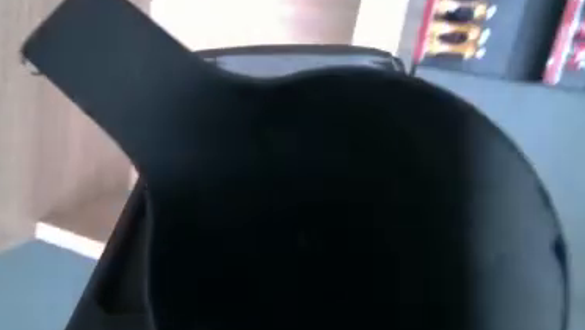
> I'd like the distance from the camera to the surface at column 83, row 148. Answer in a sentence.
It's 458 millimetres away.
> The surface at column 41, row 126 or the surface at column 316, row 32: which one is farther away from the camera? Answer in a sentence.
I think the surface at column 316, row 32.
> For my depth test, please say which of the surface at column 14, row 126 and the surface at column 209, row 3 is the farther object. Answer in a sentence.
The surface at column 209, row 3 is the farther one.
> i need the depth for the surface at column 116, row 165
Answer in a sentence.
The depth is 520 millimetres.
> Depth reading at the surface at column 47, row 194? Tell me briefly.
Looks like 421 millimetres.
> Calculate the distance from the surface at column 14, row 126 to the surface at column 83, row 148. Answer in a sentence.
It's about 92 millimetres.
